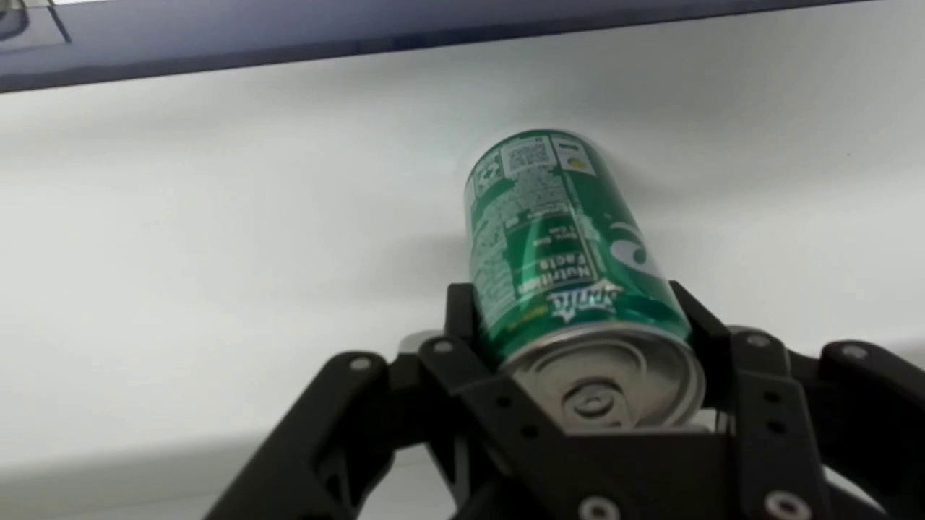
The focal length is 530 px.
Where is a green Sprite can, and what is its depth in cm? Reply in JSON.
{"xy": [586, 327], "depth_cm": 12.3}
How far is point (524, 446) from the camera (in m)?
0.081
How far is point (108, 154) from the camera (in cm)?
18.1
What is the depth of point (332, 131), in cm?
18.5
